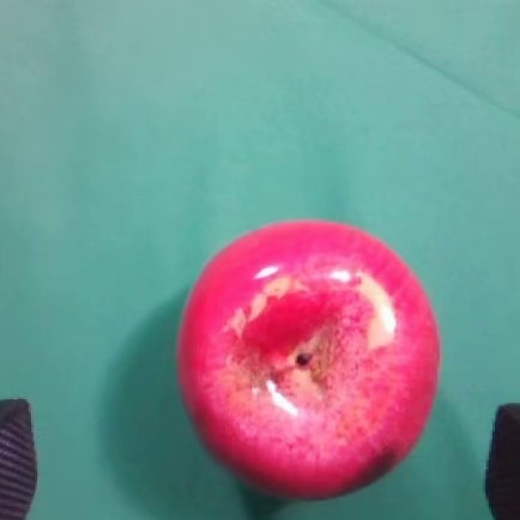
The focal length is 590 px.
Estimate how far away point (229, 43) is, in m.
0.225
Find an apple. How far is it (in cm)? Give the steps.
Location: (308, 354)
Opposite edges: (308, 221), (308, 499)
Apparent span = 499 − 221 = 278 px
Physical span ≈ 7.3 cm
Distance = focal length × physical span ÷ apparent span = 590 × 7.3 ÷ 278 = 15.5 cm
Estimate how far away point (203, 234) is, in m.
0.219
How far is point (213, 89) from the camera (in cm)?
22.4
